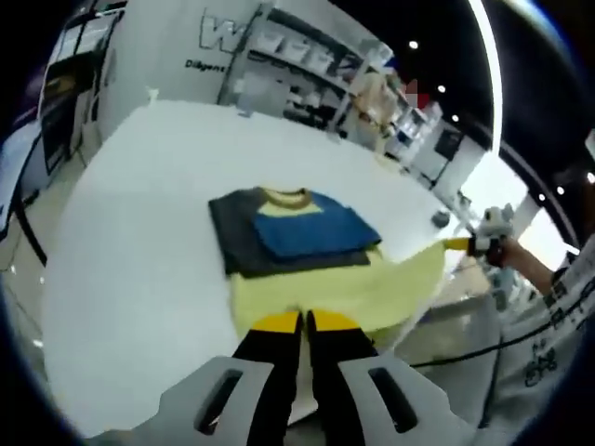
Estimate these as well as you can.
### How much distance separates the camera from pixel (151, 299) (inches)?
6.7 in

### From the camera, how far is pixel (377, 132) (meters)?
1.601 m

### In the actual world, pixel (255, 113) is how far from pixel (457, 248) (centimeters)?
113.0 cm

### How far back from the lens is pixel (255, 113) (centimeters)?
99.4 cm

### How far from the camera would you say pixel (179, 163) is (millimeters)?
378 mm

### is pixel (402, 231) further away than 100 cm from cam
Nope

